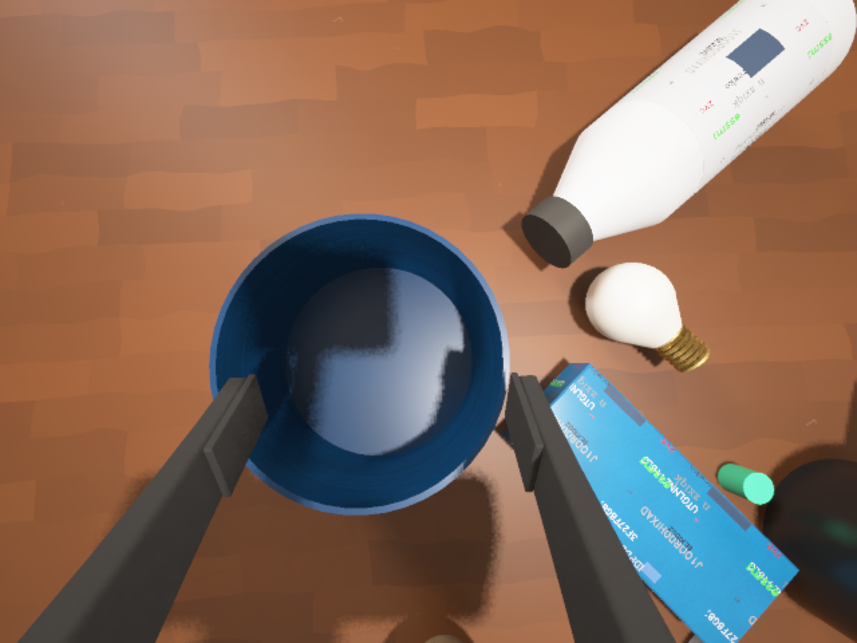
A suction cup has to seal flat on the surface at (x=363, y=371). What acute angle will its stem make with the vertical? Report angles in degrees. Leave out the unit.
0

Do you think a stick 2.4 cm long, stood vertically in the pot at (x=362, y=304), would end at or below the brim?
yes

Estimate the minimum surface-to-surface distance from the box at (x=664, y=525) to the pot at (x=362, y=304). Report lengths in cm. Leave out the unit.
2.0

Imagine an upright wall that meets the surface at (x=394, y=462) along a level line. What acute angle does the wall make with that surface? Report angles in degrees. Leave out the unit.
11

